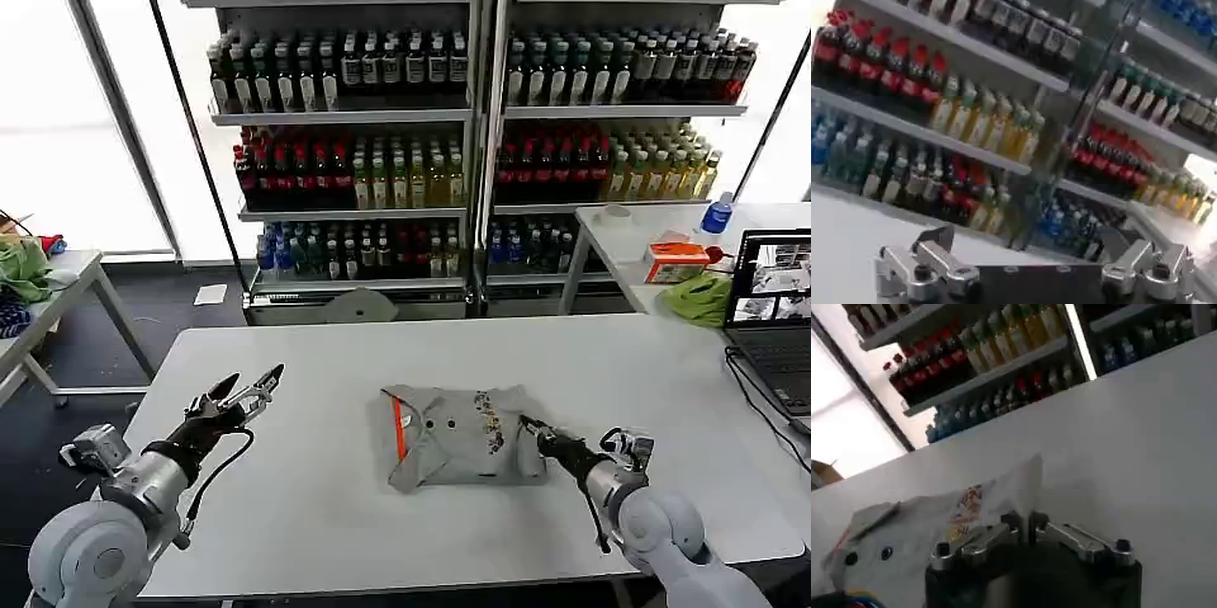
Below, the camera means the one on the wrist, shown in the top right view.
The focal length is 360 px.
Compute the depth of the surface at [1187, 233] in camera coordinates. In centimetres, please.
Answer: 134.4 centimetres.
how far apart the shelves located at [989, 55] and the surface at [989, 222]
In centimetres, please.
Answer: 66.3 centimetres.
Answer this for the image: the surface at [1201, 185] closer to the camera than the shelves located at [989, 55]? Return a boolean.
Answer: False
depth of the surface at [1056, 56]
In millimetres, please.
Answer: 1377 millimetres.
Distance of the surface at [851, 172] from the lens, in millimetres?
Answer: 1281 millimetres.
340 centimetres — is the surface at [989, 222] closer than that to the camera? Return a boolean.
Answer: True
